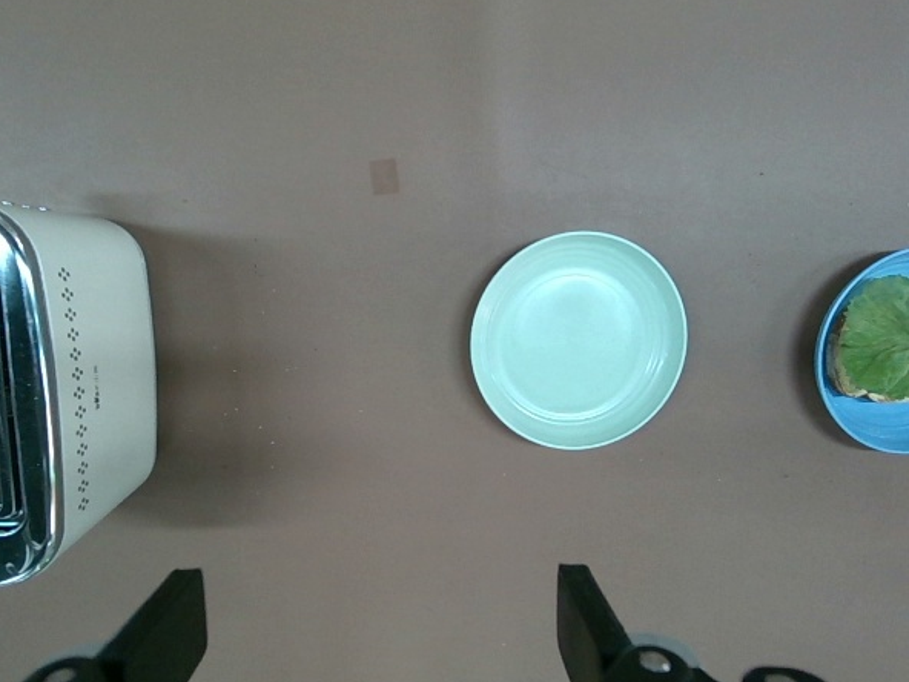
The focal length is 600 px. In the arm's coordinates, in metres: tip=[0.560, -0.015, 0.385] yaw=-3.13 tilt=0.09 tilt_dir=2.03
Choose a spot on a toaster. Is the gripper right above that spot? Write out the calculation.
Toaster: at (40, 341)
Where the gripper would land: (396, 353)
Error right in the image ≈ -0.215 m
Error up in the image ≈ 0.041 m
Image right, in the arm's axes = (cos(yaw), sin(yaw)) = (cos(-3.13), sin(-3.13)) = (-1.000, -0.012)
Image up, in the arm's axes = (-sin(yaw), cos(yaw)) = (0.012, -1.000)
Move = error right × image right + error up × image up = -0.215 × (-1.000, -0.012) + 0.041 × (0.012, -1.000) = (0.215, -0.038) m
Target = tip + move = (0.560, -0.015) + (0.215, -0.038) = (0.775, -0.053) m
Distance to move = √(0.215² + (-0.038)²) = 0.218 m
Lined up (within 0.02 m)? 0.218 ≥ 0.02, so no
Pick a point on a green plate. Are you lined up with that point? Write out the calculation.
Green plate: at (579, 324)
Where the gripper would land: (396, 353)
Error right in the image ≈ 0.170 m
Error up in the image ≈ 0.024 m
Image right, in the arm's axes = (cos(yaw), sin(yaw)) = (cos(-3.13), sin(-3.13)) = (-1.000, -0.012)
Image up, in the arm's axes = (-sin(yaw), cos(yaw)) = (0.012, -1.000)
Move = error right × image right + error up × image up = 0.170 × (-1.000, -0.012) + 0.024 × (0.012, -1.000) = (-0.170, -0.026) m
Target = tip + move = (0.560, -0.015) + (-0.170, -0.026) = (0.390, -0.041) m
Distance to move = √((-0.170)² + (-0.026)²) = 0.172 m
Lined up (within 0.02 m)? 0.172 ≥ 0.02, so no
